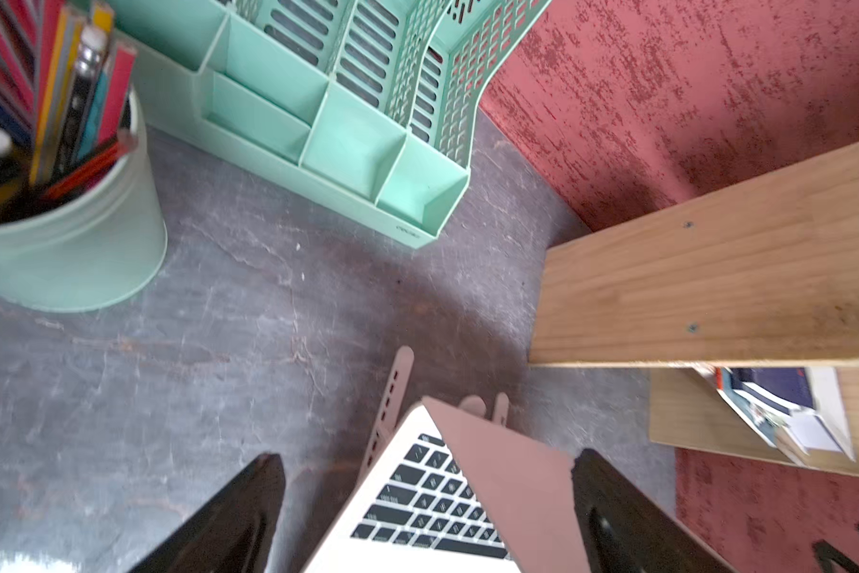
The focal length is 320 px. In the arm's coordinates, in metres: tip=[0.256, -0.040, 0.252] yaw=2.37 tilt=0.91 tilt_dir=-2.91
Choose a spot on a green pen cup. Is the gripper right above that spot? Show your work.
Green pen cup: pixel (66, 248)
Spot straight below the gripper: (270, 406)
Offset right in the picture: about -0.114 m
Offset up in the picture: about 0.075 m
Picture right, in the arm's axes = (cos(yaw), sin(yaw)) = (cos(2.37), sin(2.37)) = (-0.717, 0.697)
Picture up, in the arm's axes = (-sin(yaw), cos(yaw)) = (-0.697, -0.717)
Move = offset right * picture right + offset up * picture up = -0.114 * (-0.717, 0.697) + 0.075 * (-0.697, -0.717) = (0.029, -0.133) m
Goal = tip + move = (0.256, -0.040) + (0.029, -0.133) = (0.285, -0.173) m
Distance to move = sqrt(0.029^2 + (-0.133)^2) = 0.136 m
Lined up (within 0.02 m)? 0.136 >= 0.02, so no
